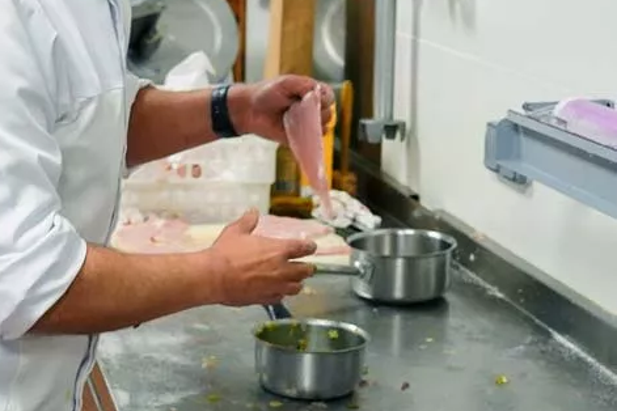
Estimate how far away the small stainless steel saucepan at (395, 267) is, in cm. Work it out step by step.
Endpoints: (317, 265), (449, 274)
True size ≈ 19.6 cm
Size in the image = sqrt((449 - 317)^2 + (274 - 265)^2) = 132 px
Focal length ≈ 1290 px
Depth = focal length * true size / size in the image = 1290 * 19.6 / 132 = 191.5 cm
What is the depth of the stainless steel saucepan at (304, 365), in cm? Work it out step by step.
Endpoints: (254, 358), (365, 358)
True size ≈ 13.4 cm
Size in the image = 365 - 254 = 111 px
Depth = focal length * true size / size in the image = 1290 * 13.4 / 111 = 155.7 cm
